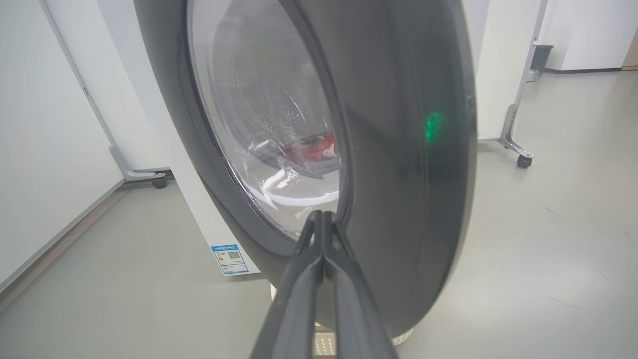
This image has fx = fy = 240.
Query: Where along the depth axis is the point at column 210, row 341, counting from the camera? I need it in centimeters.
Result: Close to 54.1 cm.
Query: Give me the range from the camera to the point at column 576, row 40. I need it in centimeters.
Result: Depth: 225.7 cm.
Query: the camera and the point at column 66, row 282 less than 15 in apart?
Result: No
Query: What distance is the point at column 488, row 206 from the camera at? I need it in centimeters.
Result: I'd say 85.5 cm.
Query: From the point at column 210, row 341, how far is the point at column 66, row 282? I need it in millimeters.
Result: About 575 mm apart.
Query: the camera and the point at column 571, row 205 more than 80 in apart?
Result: No
